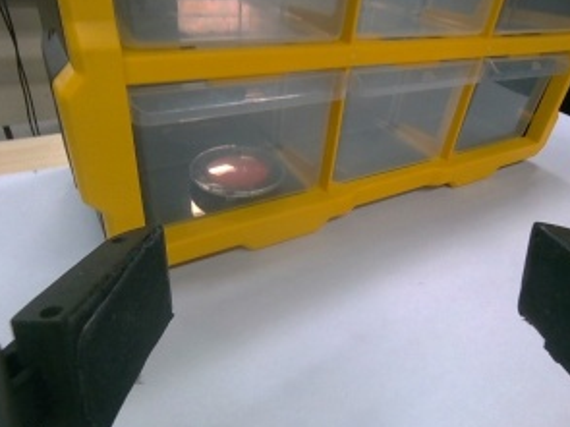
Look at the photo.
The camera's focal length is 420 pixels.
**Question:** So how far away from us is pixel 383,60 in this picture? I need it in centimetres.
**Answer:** About 24.1 cm.

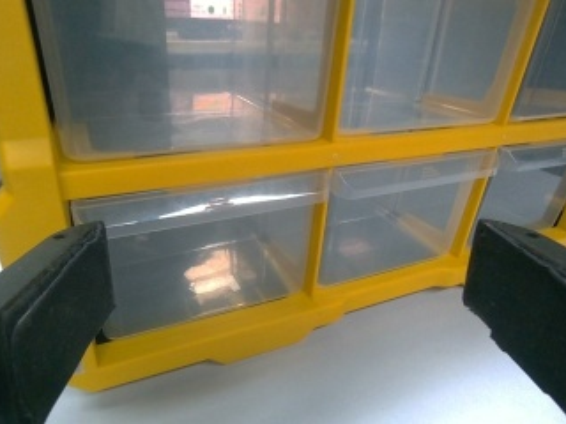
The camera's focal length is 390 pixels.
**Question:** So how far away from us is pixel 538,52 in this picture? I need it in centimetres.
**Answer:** About 23.5 cm.

